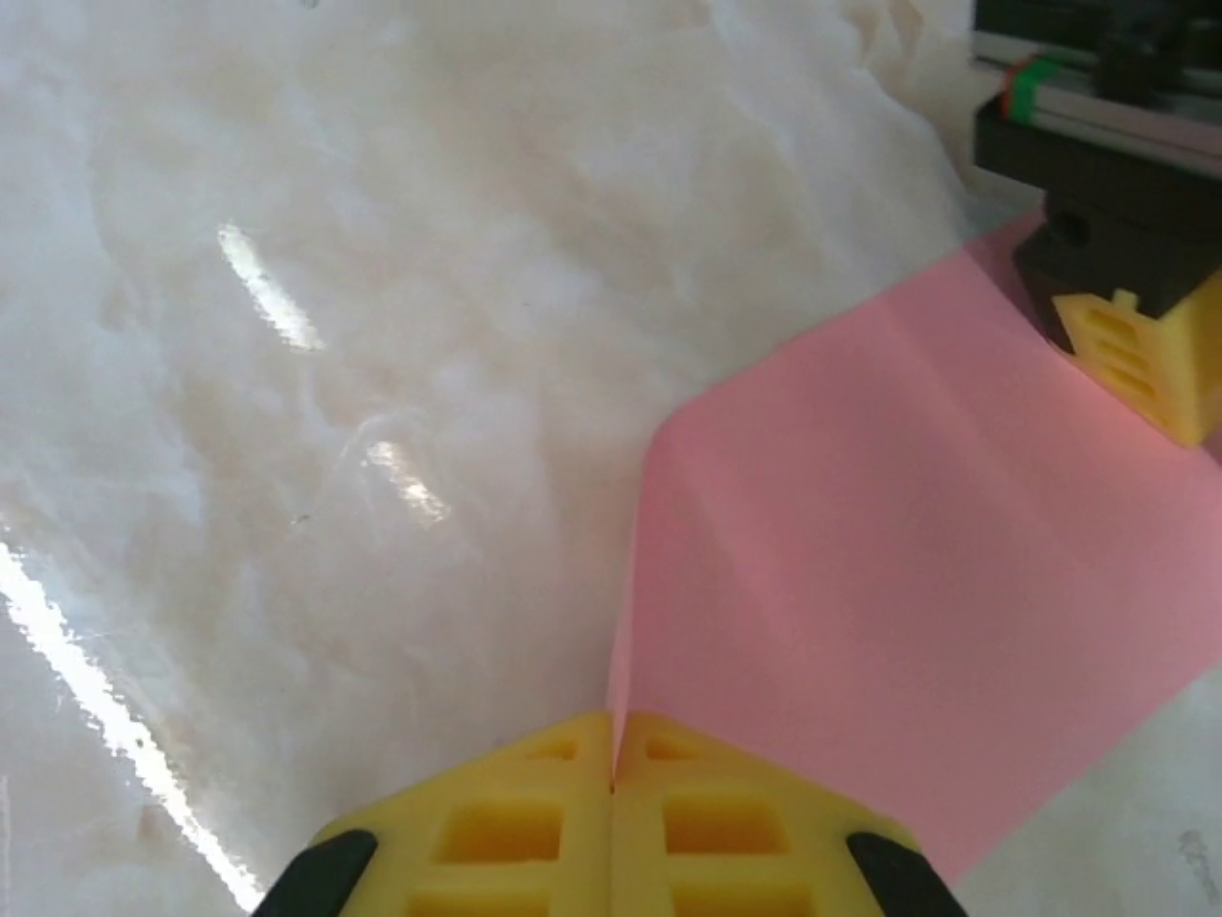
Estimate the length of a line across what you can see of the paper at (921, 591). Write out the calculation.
Real size ~ 9.9 cm
Edge pixels: (749, 371), (1069, 781)
Size in the image = sqrt((1069 - 749)**2 + (781 - 371)**2) = 520 px
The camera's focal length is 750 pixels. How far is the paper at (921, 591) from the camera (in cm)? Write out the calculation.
Distance = focal length * real size / size in the image = 750 * 9.9 / 520 = 14.3 cm
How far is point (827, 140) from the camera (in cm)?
15.0
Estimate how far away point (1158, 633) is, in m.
0.147
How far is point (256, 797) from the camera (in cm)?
11.3
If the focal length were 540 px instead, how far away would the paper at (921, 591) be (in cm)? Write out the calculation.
Distance = focal length * real size / size in the image = 540 * 9.9 / 520 = 10.3 cm
